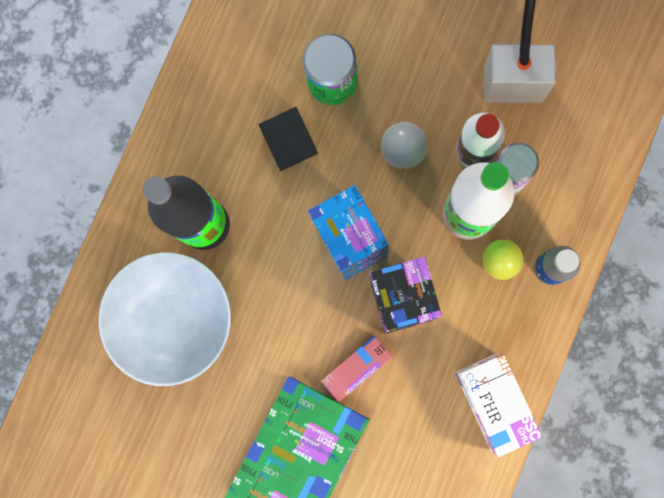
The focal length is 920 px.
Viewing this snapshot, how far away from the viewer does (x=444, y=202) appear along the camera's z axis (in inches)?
52.77

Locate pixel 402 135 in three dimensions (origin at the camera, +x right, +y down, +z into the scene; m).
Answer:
(0.098, -0.159, 1.287)

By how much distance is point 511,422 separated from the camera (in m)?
1.219

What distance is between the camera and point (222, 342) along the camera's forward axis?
50.79 inches

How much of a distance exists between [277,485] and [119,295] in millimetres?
351

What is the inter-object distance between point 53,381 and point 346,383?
429 mm

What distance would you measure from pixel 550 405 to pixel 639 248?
0.416 m

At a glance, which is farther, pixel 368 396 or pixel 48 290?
pixel 48 290

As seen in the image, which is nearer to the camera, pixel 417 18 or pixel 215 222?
pixel 215 222

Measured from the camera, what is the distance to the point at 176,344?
1.333 metres

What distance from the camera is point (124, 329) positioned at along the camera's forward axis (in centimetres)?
132.2

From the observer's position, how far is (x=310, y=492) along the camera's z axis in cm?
127.7

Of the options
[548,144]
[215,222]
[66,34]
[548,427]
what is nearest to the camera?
[215,222]

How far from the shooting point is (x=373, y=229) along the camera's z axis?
1173 mm

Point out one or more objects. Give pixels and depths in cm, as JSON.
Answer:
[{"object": "can", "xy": [519, 163], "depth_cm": 120.6}, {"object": "ball", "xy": [404, 145], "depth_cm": 128.6}, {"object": "box", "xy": [356, 368], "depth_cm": 130.0}]

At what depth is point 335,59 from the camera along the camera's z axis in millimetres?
1258

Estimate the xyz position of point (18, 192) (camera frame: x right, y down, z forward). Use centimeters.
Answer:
(-75.3, -13.7, 220.5)

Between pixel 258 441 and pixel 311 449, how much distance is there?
0.248ft
